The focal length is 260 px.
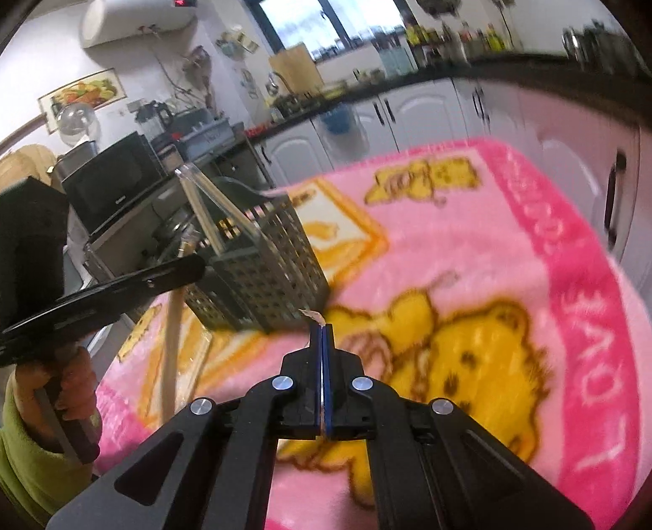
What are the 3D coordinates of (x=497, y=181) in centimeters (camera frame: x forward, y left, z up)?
(31.6, -26.4, 12.8)

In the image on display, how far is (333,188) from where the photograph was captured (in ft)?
1.785

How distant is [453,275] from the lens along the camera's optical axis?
22.4 cm

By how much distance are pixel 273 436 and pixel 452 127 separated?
4.752ft

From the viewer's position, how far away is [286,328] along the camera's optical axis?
0.865 ft

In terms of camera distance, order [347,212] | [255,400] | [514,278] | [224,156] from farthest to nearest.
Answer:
[224,156] → [347,212] → [514,278] → [255,400]

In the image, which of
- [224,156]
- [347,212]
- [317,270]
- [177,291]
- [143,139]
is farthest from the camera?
[224,156]

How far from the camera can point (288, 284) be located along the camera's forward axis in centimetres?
22.3

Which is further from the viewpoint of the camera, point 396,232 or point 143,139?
point 143,139

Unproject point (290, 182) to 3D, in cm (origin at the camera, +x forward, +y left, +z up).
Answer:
(160.7, 23.0, 53.8)

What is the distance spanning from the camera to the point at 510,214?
253mm

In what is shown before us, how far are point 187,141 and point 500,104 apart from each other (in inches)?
54.06

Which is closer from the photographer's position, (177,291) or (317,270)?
(177,291)

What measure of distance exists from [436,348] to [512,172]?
13.18 inches

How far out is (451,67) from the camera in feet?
3.200

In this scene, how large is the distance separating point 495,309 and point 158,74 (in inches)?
82.84

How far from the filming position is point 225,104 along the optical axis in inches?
61.02

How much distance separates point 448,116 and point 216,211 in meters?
1.298

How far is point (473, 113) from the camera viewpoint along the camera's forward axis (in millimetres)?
822

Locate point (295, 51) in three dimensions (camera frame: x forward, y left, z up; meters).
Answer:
(1.419, 0.213, 1.595)

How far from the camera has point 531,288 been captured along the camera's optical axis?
0.166 meters

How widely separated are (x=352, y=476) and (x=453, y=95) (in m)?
1.445

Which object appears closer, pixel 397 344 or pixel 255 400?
pixel 255 400
